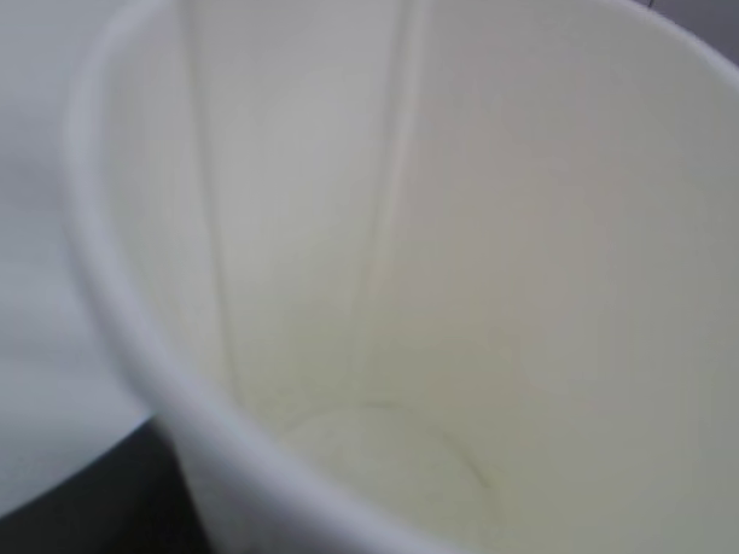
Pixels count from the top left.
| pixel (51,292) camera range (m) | 0.24 |
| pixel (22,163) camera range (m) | 0.29 |
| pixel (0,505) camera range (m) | 0.18 |
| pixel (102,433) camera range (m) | 0.20 |
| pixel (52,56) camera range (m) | 0.37 |
